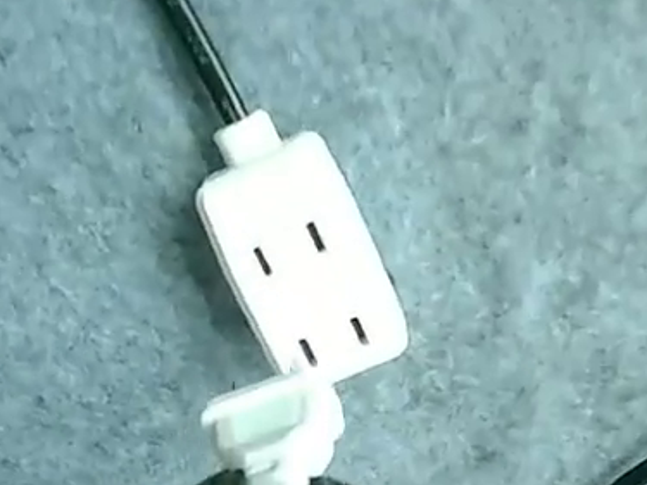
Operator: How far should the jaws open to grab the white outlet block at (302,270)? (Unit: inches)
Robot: about 1.2 in
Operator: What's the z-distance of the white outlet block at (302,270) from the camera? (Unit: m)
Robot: about 0.157 m
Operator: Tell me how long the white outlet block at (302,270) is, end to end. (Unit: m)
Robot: about 0.057 m
